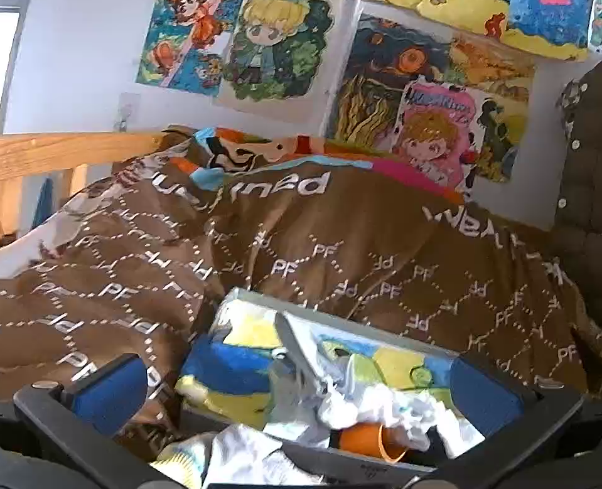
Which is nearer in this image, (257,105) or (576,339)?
(576,339)

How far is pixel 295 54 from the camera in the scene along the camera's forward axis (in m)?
1.195

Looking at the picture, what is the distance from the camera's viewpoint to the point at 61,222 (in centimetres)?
60.8

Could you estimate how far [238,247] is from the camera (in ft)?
2.305

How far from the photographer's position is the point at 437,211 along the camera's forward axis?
837 mm

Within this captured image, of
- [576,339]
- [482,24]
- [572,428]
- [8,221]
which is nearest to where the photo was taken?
[572,428]

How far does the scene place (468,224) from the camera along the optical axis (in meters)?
0.842

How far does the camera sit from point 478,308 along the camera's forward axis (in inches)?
27.88

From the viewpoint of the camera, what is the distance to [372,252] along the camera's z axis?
740 millimetres

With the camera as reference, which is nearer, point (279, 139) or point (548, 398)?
point (548, 398)

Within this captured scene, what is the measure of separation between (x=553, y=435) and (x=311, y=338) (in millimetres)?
352

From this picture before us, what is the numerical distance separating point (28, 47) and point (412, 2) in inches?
46.83

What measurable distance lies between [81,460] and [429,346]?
599 mm

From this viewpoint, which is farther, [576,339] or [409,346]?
[576,339]

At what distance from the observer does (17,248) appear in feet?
1.616

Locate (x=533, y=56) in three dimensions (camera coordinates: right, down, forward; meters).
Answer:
(0.659, -0.532, 1.142)

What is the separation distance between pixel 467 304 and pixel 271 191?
384 millimetres

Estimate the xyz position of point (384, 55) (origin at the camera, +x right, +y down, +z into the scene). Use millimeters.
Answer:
(224, -506, 1178)

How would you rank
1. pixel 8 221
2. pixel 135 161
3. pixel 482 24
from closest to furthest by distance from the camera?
pixel 8 221, pixel 135 161, pixel 482 24

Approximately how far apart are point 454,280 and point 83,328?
1.889 ft

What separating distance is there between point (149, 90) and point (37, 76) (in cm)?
41.8

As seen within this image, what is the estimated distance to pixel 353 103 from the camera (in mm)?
1210

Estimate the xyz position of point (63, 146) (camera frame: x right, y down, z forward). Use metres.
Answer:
(-0.359, -0.148, 0.637)
